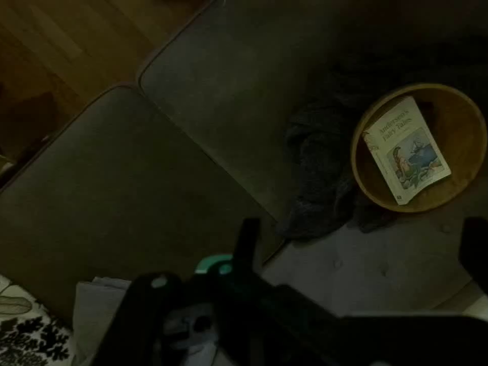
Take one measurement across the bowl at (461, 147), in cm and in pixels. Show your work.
Real size ≈ 28.2 cm
Edge pixels: (353, 177), (483, 118)
Size in pixels = √((483 − 353)² + (177 − 118)²) = 143 px
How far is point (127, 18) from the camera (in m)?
1.129
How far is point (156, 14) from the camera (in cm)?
112.9
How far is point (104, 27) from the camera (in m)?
1.134
